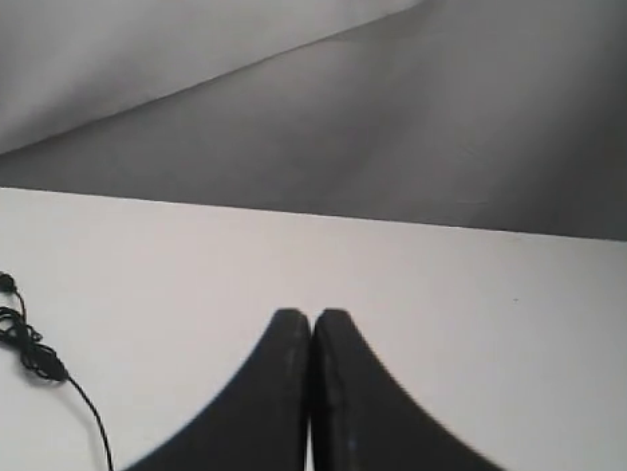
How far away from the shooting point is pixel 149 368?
1.785 feet

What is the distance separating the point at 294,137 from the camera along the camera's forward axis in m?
0.946

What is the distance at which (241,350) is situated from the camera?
56.4cm

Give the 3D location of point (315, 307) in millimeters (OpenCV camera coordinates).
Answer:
(2, 67, 614)

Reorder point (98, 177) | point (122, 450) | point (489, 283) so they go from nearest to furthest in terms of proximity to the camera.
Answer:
1. point (122, 450)
2. point (489, 283)
3. point (98, 177)

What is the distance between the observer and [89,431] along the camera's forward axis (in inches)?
19.26

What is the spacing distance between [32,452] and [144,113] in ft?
1.894

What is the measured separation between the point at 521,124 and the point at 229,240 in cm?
44.6

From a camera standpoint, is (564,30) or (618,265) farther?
(564,30)

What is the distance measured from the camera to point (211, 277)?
648mm

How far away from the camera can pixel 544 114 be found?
0.882 meters

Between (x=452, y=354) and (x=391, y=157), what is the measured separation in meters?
0.436

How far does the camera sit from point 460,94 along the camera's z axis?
878 millimetres

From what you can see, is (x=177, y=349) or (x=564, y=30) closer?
(x=177, y=349)

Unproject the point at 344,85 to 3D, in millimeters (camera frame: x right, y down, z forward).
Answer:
(43, -204, 889)

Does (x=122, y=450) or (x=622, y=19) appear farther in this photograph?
(x=622, y=19)

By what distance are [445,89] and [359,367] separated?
82.8cm

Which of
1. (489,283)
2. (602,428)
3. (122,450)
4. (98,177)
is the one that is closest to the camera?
(122,450)

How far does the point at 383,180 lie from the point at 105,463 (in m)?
0.613

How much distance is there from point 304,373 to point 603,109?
2.897 feet

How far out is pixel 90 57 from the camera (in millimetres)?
902

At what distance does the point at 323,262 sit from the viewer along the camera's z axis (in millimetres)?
675

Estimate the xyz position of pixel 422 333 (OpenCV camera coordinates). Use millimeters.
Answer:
(96, 86, 590)
